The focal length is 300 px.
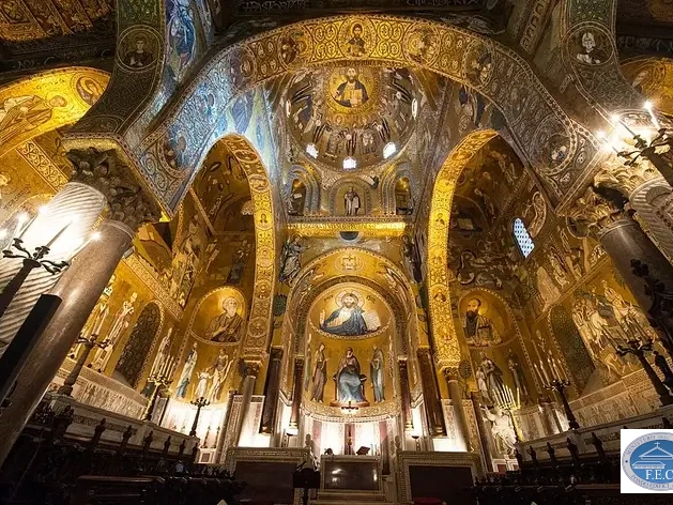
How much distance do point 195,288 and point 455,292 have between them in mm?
11207

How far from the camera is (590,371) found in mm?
8705

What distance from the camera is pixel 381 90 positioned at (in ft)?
46.7

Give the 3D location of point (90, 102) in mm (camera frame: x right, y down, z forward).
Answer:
(-5440, -3339, 6934)

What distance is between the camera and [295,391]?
38.6 feet

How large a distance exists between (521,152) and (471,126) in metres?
2.94

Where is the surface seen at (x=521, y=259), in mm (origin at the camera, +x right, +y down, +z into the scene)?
(7440, 276, 11813)

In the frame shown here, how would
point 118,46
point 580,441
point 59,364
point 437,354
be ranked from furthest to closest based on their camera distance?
point 437,354 > point 580,441 > point 118,46 > point 59,364

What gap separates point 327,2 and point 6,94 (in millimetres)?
7191

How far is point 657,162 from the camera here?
342 cm

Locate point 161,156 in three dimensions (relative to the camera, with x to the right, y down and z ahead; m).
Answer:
(-2.83, -1.56, 5.03)

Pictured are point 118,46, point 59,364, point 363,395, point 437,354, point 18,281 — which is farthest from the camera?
point 363,395

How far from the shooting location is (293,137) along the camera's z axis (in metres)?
13.9

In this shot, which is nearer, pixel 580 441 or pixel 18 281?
pixel 18 281

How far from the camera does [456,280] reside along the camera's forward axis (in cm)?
1301

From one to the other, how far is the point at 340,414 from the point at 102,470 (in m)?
8.45

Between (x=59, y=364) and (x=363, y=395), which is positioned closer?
(x=59, y=364)

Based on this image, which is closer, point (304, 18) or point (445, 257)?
point (304, 18)

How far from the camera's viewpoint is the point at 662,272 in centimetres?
333

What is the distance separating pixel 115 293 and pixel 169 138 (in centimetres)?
656

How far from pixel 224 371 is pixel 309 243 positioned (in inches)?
244

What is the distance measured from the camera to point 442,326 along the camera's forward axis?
1071 cm

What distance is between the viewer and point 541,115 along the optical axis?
16.5 ft
